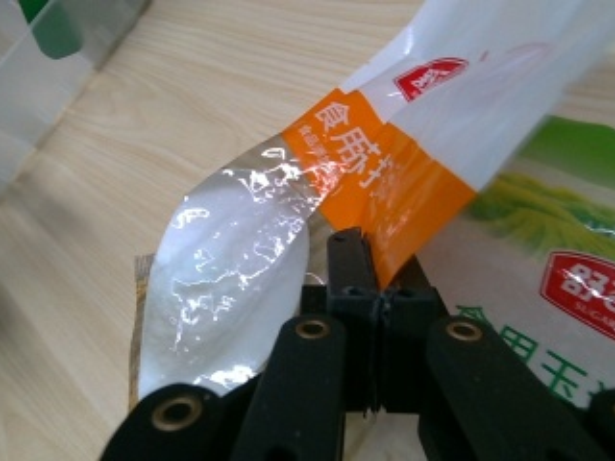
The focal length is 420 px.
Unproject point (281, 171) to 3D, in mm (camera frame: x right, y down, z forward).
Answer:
(-10, -22, 161)

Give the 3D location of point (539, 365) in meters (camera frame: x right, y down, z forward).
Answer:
(0.058, 0.034, 0.103)

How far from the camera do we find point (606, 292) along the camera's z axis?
0.352ft

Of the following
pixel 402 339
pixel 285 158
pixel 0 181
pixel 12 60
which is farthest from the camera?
pixel 0 181

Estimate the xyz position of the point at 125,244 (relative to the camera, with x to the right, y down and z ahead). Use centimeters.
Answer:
(-9.9, 0.8, 23.2)

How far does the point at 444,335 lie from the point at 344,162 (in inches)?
3.98

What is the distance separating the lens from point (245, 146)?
22.1 cm

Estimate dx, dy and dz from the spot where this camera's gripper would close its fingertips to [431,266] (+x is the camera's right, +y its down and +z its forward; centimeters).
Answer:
(2.5, 0.4, 1.3)

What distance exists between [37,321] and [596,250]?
0.877 feet

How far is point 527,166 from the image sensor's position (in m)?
0.14

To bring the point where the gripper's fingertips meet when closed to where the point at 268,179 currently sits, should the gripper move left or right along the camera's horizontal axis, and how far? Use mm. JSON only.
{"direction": "left", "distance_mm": 28}

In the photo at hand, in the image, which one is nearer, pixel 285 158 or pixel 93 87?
pixel 285 158

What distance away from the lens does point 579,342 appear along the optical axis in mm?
104

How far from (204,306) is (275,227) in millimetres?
34

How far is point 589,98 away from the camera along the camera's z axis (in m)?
0.15

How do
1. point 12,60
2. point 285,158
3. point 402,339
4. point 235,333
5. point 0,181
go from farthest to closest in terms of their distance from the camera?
1. point 0,181
2. point 12,60
3. point 285,158
4. point 235,333
5. point 402,339

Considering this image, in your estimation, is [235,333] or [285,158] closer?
[235,333]

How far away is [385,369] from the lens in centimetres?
7.6

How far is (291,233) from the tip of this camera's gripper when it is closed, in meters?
0.03

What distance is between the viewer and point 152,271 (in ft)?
0.51

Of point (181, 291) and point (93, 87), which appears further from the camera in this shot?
point (93, 87)

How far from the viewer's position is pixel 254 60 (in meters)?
0.25

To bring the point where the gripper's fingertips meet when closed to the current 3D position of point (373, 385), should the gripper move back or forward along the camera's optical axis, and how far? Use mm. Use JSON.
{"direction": "back", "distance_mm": 34}

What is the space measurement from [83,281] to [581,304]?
0.23 meters

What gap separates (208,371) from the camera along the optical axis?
106 millimetres

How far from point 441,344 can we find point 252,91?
20.4 cm

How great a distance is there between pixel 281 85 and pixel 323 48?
0.098 feet
